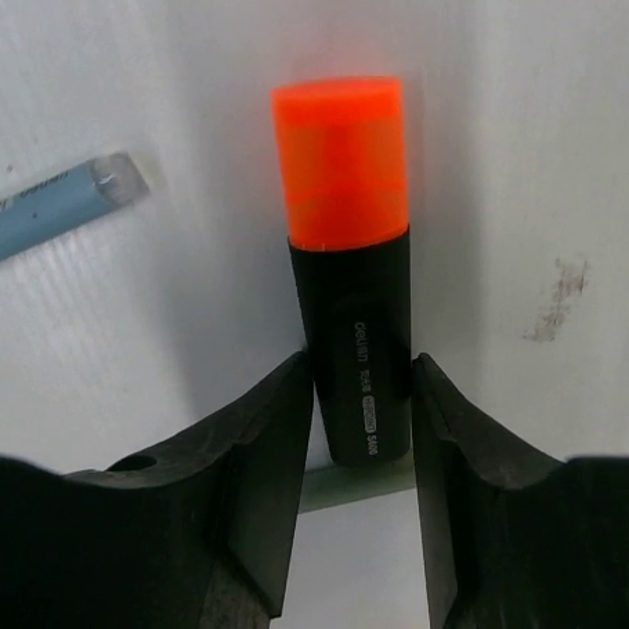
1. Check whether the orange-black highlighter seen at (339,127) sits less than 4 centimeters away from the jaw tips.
No.
